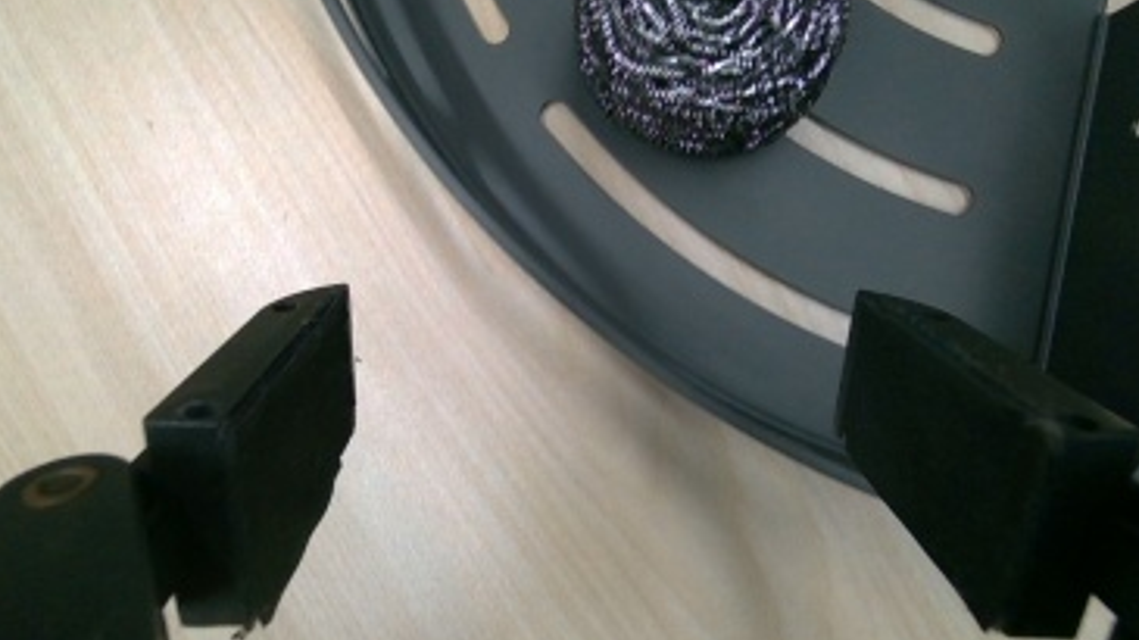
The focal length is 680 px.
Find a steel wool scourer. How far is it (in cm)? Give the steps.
Pixel: (713, 23)
Edge pixels: (578, 28), (844, 28)
Apparent size = 844 - 578 = 266 px
True size ≈ 5.5 cm
Depth = focal length * true size / apparent size = 680 * 5.5 / 266 = 14.1 cm
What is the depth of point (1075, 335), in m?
0.16
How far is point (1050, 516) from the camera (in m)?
0.06
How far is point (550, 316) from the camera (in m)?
0.18
